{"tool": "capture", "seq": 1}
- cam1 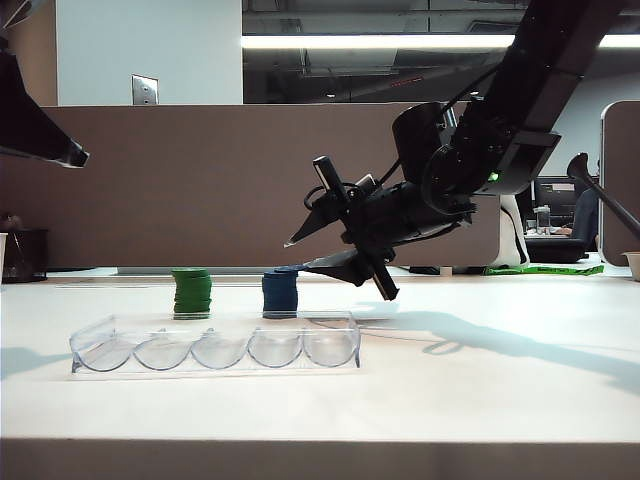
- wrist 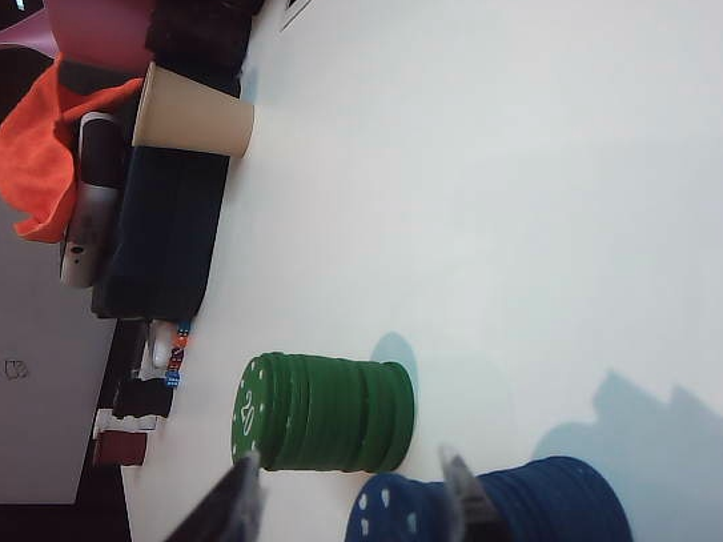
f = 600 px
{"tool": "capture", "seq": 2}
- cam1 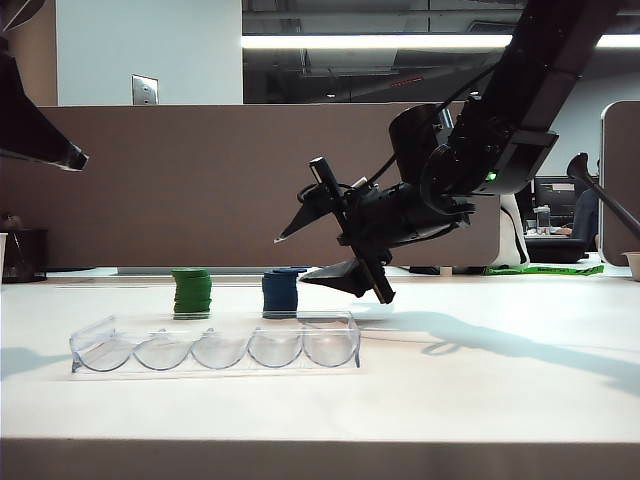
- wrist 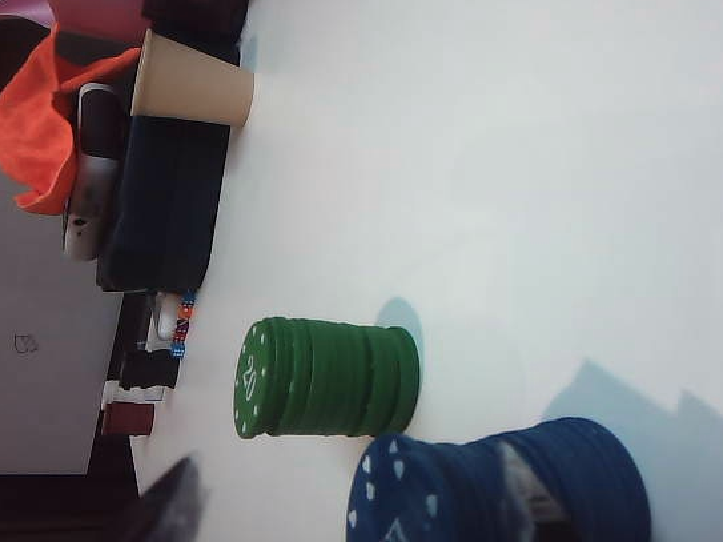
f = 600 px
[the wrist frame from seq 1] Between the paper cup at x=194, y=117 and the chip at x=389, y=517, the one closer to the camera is the chip.
